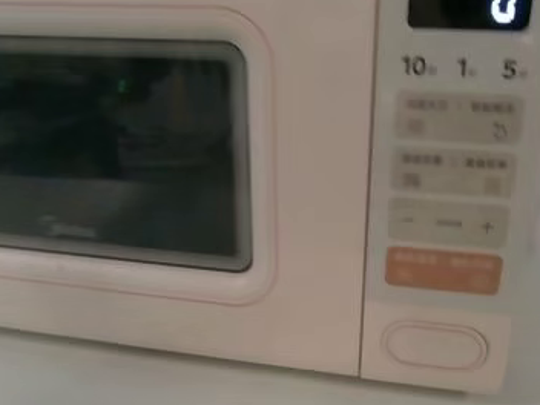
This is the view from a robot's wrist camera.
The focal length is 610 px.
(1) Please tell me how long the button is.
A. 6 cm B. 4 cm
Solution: A. 6 cm
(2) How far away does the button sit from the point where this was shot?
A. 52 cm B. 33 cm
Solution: B. 33 cm
